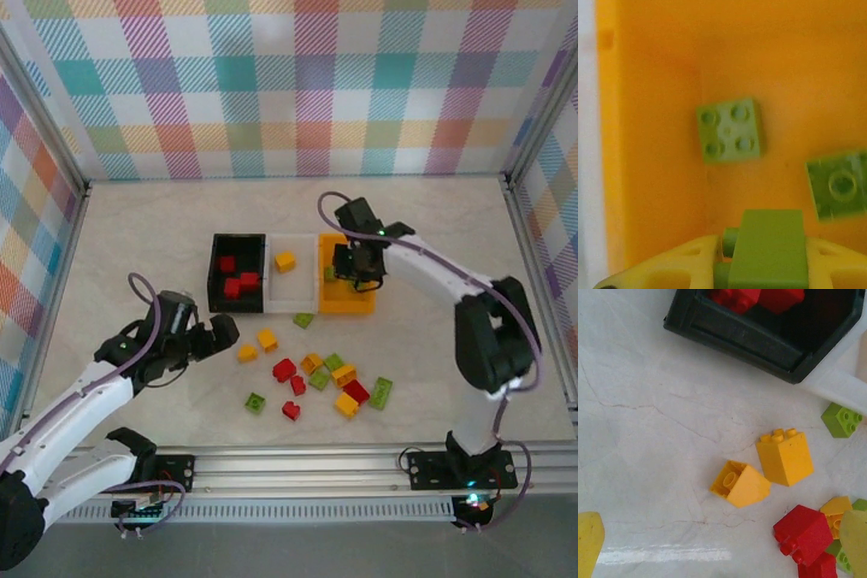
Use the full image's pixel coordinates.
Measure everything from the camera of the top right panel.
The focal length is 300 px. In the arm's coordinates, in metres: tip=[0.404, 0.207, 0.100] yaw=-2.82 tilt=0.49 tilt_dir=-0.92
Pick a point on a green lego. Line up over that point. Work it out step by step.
Green lego: at (769, 265)
Where the gripper would land: (760, 253)
Gap right in the image ≈ 0.006 m
Gap up in the image ≈ 0.005 m (as if seen from straight overhead; perspective puts the point's pixel below the landing spot)
Image right, in the arm's axes = (cos(yaw), sin(yaw)) = (cos(-2.82), sin(-2.82)) = (-0.949, -0.316)
Image up, in the arm's axes = (-sin(yaw), cos(yaw)) = (0.316, -0.949)
Move = gap right × image right + gap up × image up = 0.006 × (-0.949, -0.316) + 0.005 × (0.316, -0.949) = (-0.004, -0.007) m
Goal = tip + move = (0.404, 0.207) + (-0.004, -0.007) = (0.400, 0.200) m
Distance to move = √((-0.004)² + (-0.007)²) = 0.008 m
Already lined up (within 0.02 m)? 0.008 < 0.02, so yes
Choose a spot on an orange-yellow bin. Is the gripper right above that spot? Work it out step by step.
Orange-yellow bin: at (651, 68)
Where the gripper would land: (760, 253)
Gap right in the image ≈ -0.049 m
Gap up in the image ≈ 0.066 m
Image right, in the arm's axes = (cos(yaw), sin(yaw)) = (cos(-2.82), sin(-2.82)) = (-0.949, -0.316)
Image up, in the arm's axes = (-sin(yaw), cos(yaw)) = (0.316, -0.949)
Move = gap right × image right + gap up × image up = -0.049 × (-0.949, -0.316) + 0.066 × (0.316, -0.949) = (0.067, -0.047) m
Goal = tip + move = (0.404, 0.207) + (0.067, -0.047) = (0.471, 0.160) m
Distance to move = √(0.067² + (-0.047)²) = 0.082 m
Lined up (within 0.02 m)? 0.082 ≥ 0.02, so no
